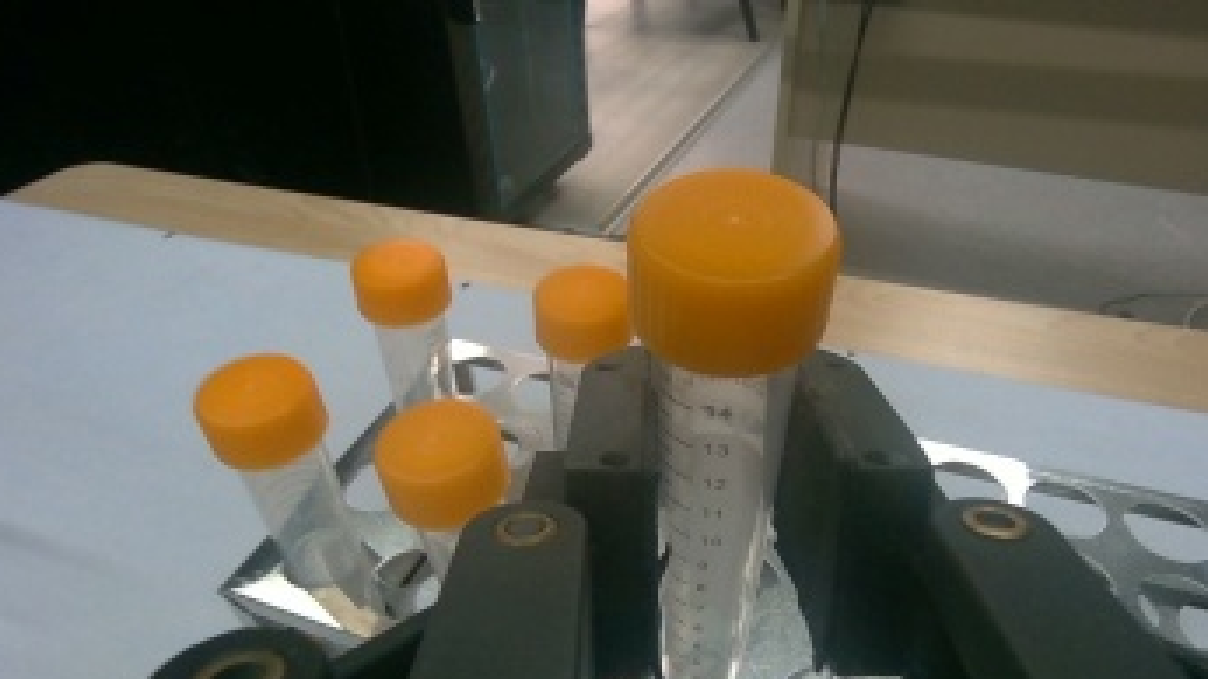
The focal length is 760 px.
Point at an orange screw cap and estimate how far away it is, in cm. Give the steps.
Location: (737, 239)
Opposite edges: (733, 169), (733, 376)
Apparent size = 376 - 169 = 207 px
Real size ≈ 1.9 cm
Depth = focal length · real size / apparent size = 760 · 1.9 / 207 = 7.0 cm
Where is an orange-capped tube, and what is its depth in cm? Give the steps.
Location: (400, 278)
Opposite edges: (376, 329), (446, 309)
Apparent size = √((446 - 376)² + (329 - 309)²) = 73 px
Real size ≈ 1.6 cm
Depth = focal length · real size / apparent size = 760 · 1.6 / 73 = 16.7 cm
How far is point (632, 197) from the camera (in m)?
2.03
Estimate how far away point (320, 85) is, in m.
1.33
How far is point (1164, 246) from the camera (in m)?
1.86
